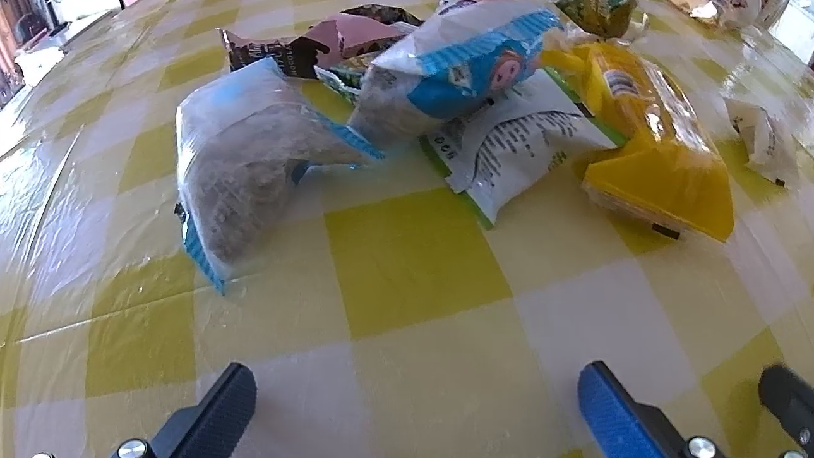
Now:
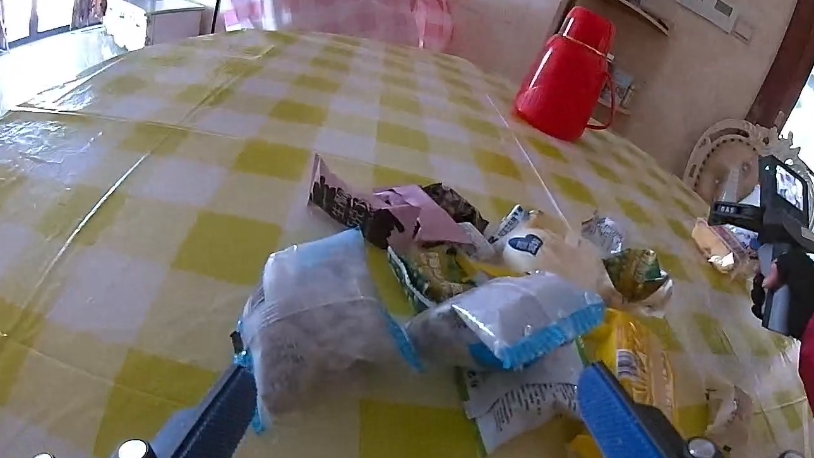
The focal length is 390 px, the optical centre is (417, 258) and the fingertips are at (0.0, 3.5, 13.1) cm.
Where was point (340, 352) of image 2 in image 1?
[267, 159]
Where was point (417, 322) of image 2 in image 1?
[356, 110]
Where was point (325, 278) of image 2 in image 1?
[236, 104]
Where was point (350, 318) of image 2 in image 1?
[267, 123]
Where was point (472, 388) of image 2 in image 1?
[449, 160]
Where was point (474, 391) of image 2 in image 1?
[454, 162]
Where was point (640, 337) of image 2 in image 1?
[625, 58]
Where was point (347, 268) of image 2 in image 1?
[261, 89]
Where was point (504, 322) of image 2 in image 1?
[422, 43]
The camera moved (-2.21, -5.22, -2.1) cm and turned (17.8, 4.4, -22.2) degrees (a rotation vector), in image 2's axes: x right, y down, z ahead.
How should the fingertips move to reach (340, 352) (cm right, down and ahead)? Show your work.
In image 1: (267, 159)
Lens distortion: too large to triangulate
Depth by eye ≈ 15.0 cm
Right of the camera ≈ -3.1 cm
Down from the camera ≈ 3.8 cm
From the fingertips = (right, down, depth) - fingertips = (-3.1, 3.8, 15.0) - (0.0, 3.5, 13.1) = (-3.1, 0.3, 1.9) cm
Between the fingers? no
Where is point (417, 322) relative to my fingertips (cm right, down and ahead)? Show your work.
In image 1: (356, 110)
Lens distortion: too large to triangulate
Depth by eye ≈ 18.5 cm
Right of the camera = (x - centre x) * depth / focal length = (417 - 417) * 18.5 / 390 = 0.0 cm
Down from the camera = (y - centre y) * depth / focal length = (322 - 258) * 18.5 / 390 = 3.0 cm
From the fingertips = (right, down, depth) - fingertips = (0.0, 3.0, 18.5) - (0.0, 3.5, 13.1) = (0.0, -0.5, 5.4) cm
Between the fingers? no
